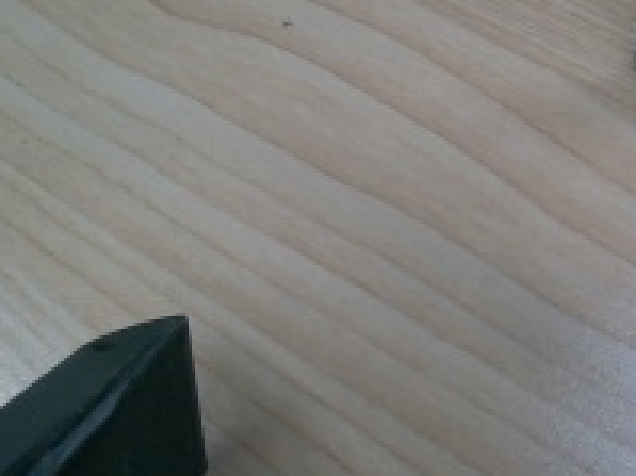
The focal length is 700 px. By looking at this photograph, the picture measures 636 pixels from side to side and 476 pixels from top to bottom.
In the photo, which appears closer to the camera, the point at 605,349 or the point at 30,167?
the point at 605,349

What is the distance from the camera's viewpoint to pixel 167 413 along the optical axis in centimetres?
8.7

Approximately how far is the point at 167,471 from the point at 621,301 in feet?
0.294

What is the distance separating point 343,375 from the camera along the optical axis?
132 millimetres

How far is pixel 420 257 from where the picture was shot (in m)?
0.144

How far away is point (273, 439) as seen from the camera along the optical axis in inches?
5.06

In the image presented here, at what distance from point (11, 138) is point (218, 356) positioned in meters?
0.080

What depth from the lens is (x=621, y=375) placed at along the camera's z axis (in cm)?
12.1

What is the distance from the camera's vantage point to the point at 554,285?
0.440 feet

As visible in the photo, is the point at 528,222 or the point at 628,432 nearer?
the point at 628,432

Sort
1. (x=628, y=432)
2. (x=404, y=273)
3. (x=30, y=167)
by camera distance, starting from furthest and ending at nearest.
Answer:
1. (x=30, y=167)
2. (x=404, y=273)
3. (x=628, y=432)

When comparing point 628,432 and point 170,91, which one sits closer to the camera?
point 628,432

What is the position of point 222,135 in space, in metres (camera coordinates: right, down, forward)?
(-0.021, -0.023, 0.171)

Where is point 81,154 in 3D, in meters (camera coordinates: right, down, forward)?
(-0.053, -0.019, 0.175)

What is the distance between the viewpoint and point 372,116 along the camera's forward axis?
166 mm

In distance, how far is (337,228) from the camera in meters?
0.151

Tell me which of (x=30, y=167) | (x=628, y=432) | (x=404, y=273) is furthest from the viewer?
(x=30, y=167)

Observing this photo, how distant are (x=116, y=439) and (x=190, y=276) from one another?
0.076m

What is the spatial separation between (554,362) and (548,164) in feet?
0.156

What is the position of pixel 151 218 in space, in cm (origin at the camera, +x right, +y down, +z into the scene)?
(-3.5, -0.4, 16.1)

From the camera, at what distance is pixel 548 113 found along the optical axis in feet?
0.518

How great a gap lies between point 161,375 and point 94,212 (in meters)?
0.086
